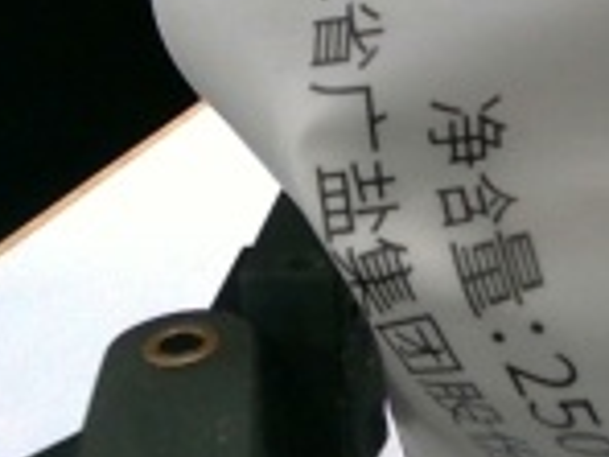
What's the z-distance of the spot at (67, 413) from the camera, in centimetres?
Close to 32.3 cm.
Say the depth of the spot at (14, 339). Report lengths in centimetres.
I'd estimate 37.5 cm.
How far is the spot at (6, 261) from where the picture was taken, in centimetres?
Maybe 43.3 cm.
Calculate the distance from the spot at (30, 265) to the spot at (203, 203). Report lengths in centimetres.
Roughly 7.8 cm in a straight line.
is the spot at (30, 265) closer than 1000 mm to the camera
yes
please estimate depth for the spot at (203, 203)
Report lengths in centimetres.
Maybe 41.2 cm.
